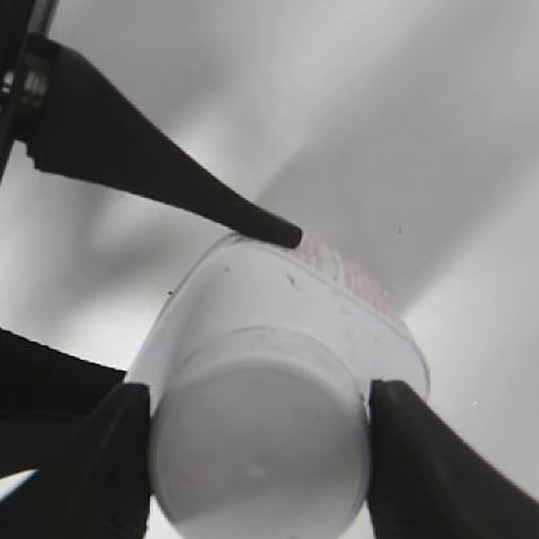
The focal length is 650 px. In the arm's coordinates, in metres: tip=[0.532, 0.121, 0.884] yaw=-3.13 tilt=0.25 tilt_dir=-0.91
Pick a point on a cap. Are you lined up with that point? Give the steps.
Cap: at (259, 458)
Where the gripper would land: (262, 431)
Offset right in the image ~ 0.001 m
Offset up in the image ~ 0.001 m
Image right, in the arm's axes = (cos(yaw), sin(yaw)) = (cos(-3.13), sin(-3.13)) = (-1.000, -0.012)
Image up, in the arm's axes = (-sin(yaw), cos(yaw)) = (0.012, -1.000)
Move = offset right * image right + offset up * image up = 0.001 * (-1.000, -0.012) + 0.001 * (0.012, -1.000) = (-0.001, -0.001) m
Goal = tip + move = (0.532, 0.121) + (-0.001, -0.001) = (0.531, 0.120) m
Length of the move = sqrt((-0.001)**2 + (-0.001)**2) = 0.001 m
Lined up (within 0.02 m)? 0.001 < 0.02, so yes
